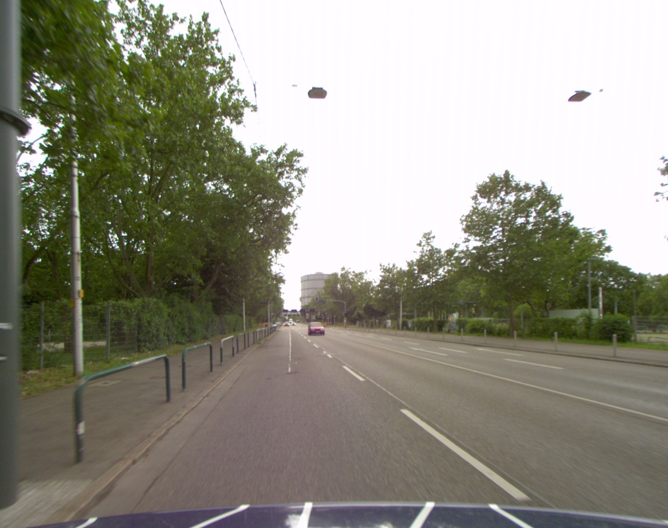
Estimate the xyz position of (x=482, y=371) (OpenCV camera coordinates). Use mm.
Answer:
(4586, 3382, 11212)

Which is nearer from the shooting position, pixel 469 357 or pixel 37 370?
pixel 37 370

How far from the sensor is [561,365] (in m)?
13.2

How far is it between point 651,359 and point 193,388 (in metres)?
16.9

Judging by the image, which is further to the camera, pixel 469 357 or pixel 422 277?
pixel 422 277

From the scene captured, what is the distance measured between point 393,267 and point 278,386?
4607 centimetres

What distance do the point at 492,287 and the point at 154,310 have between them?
22246mm

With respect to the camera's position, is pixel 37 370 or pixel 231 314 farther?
pixel 231 314

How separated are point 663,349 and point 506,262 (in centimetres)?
1220

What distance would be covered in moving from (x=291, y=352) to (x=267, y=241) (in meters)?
13.4

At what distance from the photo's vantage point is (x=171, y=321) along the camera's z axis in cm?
1857

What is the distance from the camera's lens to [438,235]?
136ft

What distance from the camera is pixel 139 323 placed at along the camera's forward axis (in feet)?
49.3

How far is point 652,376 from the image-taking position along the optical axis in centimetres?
1084

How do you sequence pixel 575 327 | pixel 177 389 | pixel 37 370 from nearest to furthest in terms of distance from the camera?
1. pixel 177 389
2. pixel 37 370
3. pixel 575 327

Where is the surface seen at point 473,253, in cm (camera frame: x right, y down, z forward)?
(1018, -56, 2794)

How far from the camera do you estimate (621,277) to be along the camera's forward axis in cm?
4163

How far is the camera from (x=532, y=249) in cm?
2607

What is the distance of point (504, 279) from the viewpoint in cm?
2654

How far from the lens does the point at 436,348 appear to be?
20.5 m

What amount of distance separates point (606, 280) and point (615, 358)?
105 ft

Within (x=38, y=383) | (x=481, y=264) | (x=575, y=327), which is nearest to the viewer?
(x=38, y=383)

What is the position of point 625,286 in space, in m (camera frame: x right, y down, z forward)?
(31.50, 2.81, 41.72)
